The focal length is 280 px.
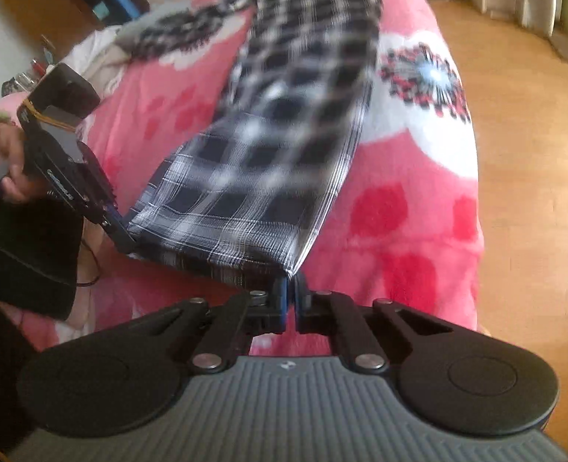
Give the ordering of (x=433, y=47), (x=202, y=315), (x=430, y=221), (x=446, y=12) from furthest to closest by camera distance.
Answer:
(x=446, y=12), (x=433, y=47), (x=430, y=221), (x=202, y=315)

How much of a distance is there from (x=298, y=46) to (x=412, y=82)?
0.19 metres

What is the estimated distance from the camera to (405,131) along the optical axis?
22.4cm

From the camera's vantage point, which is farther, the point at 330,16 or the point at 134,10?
the point at 134,10

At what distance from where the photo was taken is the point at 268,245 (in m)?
0.18

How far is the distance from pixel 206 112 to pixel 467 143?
331mm

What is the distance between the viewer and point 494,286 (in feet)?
1.75

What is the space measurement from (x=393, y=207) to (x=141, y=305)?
27.4 cm

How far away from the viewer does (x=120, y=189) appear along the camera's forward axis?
1.207 ft

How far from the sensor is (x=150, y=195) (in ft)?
0.81

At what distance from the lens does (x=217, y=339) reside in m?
0.07

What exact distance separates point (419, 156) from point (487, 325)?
1.845 feet

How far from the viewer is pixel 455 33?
0.89 m

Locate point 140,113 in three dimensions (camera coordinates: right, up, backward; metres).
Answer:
(-0.279, 0.223, -0.446)

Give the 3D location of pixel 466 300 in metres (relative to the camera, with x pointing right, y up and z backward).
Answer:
(0.140, -0.055, -0.174)

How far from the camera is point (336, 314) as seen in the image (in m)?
0.08

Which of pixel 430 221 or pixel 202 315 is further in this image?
pixel 430 221

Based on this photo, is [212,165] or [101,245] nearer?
[212,165]

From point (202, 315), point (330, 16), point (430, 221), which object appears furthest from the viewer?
point (330, 16)

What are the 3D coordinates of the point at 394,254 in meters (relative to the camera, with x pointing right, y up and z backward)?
(0.084, -0.018, -0.197)

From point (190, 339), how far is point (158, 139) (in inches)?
15.36

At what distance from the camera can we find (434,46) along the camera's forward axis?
0.27 metres

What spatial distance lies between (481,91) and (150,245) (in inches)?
44.81
